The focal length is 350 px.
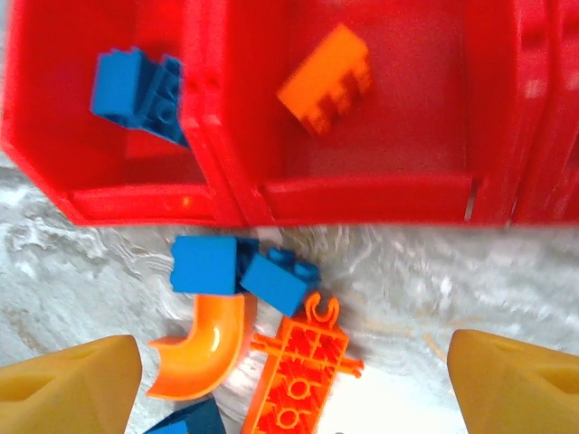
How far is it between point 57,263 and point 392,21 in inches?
11.15

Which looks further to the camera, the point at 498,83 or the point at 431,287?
the point at 431,287

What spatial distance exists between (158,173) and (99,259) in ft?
0.255

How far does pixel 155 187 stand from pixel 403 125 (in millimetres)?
139

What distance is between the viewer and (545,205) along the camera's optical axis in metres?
0.129

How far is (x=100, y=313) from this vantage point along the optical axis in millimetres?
247

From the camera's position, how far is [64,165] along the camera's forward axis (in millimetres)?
207

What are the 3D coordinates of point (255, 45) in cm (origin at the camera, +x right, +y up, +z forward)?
(-1.7, 8.4, 17.2)

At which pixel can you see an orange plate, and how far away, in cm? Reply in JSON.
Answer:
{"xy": [298, 375], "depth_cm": 17.2}

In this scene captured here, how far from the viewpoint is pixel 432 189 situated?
0.142 meters

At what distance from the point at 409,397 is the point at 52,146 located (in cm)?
24.0

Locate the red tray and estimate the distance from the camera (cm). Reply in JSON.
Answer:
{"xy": [362, 194], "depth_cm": 15.4}

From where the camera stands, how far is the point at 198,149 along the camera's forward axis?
0.151 metres

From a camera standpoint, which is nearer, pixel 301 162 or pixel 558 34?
pixel 558 34

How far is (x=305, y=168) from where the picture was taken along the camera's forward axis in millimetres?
206

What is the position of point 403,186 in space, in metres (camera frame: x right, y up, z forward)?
(0.046, 0.013, 0.146)

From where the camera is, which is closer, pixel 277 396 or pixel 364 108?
pixel 277 396

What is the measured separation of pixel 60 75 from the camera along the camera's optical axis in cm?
20.5

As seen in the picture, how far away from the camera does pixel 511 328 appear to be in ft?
0.561
